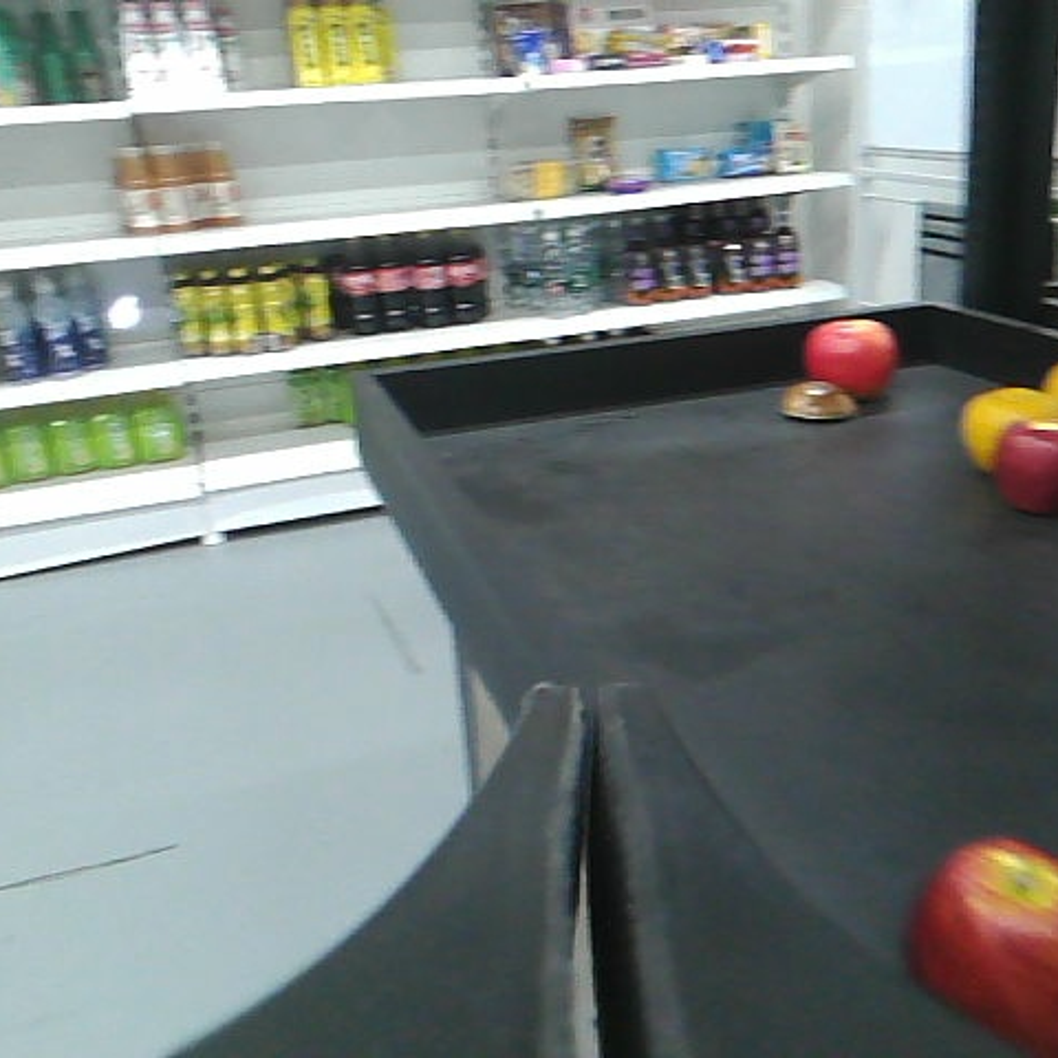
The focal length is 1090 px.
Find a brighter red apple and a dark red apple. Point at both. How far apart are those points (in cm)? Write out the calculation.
Brighter red apple: pixel (1045, 461), depth ~ 86.4 cm
Dark red apple: pixel (1012, 937), depth ~ 37.3 cm
Difference across the image ~ 27.9 cm
Depth difference = 86.4 - 37.3 = 49.1 cm
Total distance = sqrt(difference across the image**2 + depth difference**2) = sqrt(27.9**2 + 49.1**2) = 56.5 cm
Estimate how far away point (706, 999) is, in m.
0.063
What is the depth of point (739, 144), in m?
3.132
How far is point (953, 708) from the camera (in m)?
0.629
